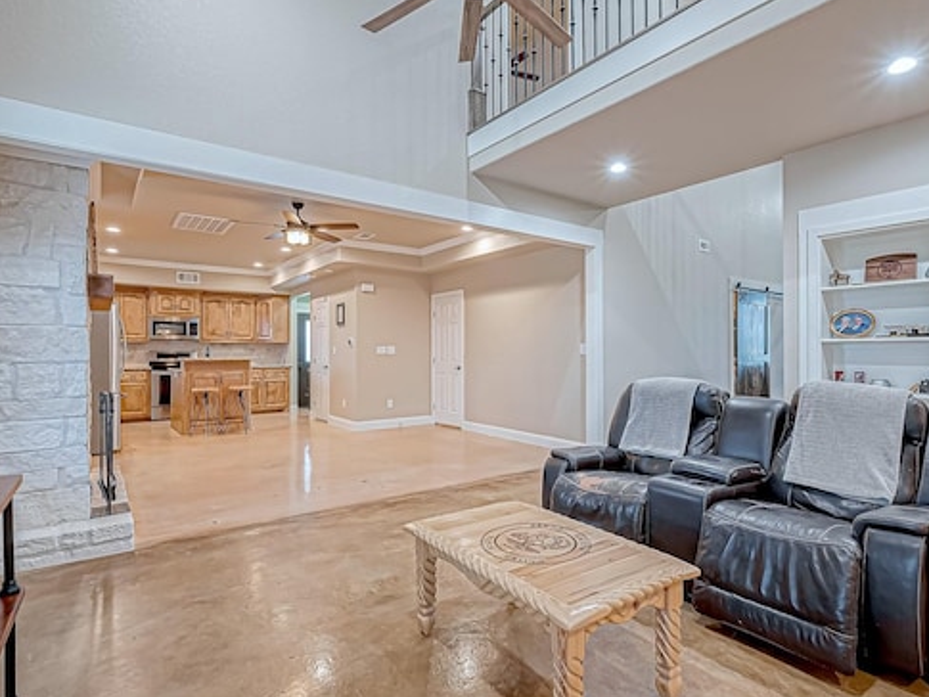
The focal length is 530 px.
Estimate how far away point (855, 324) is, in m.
4.039
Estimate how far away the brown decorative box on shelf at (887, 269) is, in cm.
380.3
